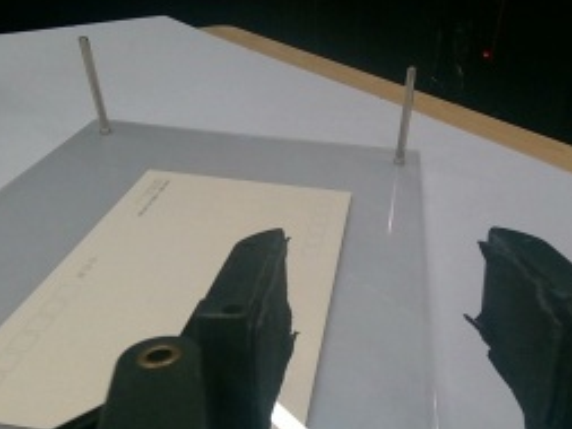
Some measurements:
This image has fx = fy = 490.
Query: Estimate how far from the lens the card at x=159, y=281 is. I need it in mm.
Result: That's 239 millimetres.
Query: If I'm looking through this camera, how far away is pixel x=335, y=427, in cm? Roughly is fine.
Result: Roughly 17 centimetres from the viewpoint.
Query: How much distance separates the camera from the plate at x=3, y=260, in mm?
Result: It's roughly 251 millimetres from the lens.
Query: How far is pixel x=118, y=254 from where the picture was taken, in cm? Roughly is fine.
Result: Estimated at 25 centimetres.
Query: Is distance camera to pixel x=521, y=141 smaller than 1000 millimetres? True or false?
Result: True.
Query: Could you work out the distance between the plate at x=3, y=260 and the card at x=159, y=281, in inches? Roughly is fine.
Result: About 3 inches, straight-line.
